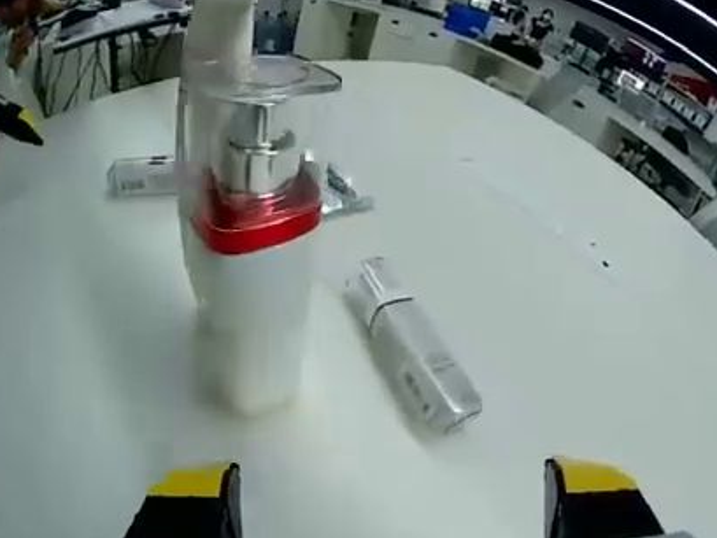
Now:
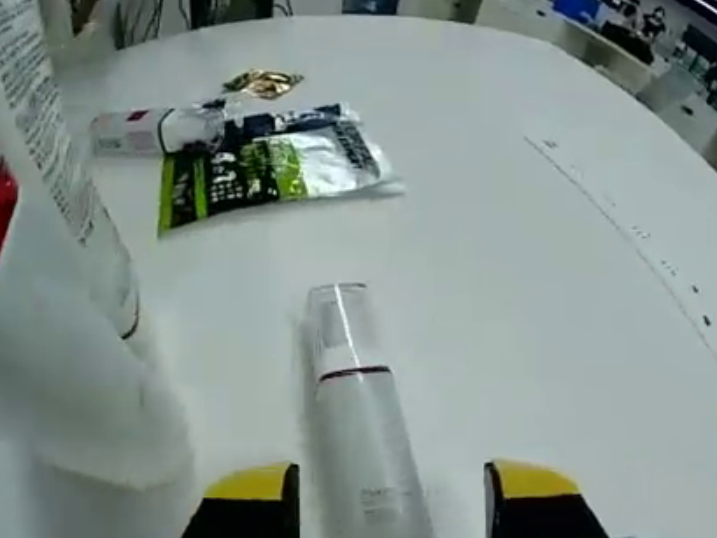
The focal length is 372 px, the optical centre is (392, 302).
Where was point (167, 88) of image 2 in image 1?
[150, 136]
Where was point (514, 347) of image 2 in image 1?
[473, 292]
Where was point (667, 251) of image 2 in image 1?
[565, 224]
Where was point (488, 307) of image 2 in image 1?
[450, 271]
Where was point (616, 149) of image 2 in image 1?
[515, 155]
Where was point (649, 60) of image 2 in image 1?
[539, 63]
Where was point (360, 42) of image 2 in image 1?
hidden
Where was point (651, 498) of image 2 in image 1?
[592, 373]
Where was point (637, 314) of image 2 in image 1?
[549, 266]
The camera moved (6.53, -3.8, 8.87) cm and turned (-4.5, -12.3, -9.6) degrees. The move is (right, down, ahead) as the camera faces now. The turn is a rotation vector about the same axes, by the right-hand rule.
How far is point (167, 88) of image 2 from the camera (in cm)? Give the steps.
Same point in image 1: (150, 136)
Lens distortion: too large to triangulate
Estimated depth ≈ 29.0 cm
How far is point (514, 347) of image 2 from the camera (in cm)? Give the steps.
Same point in image 1: (473, 292)
Lens distortion: small
With the camera's turn undone = (473, 292) rotated by (4.5, 12.3, 9.6) degrees = (566, 283)
Parallax in y = 283 - 347 = -64 px
Pixels from centre = 283 - 302 = -19 px
Depth = (focal length · move down - pixels from centre · move ahead) / parallax = (372 · (-3.8) - (-19) · 8.87) / (-64) = (-1413.6 - (-168.53)) / (-64) = -1245.07 / (-64) = 19.5 cm
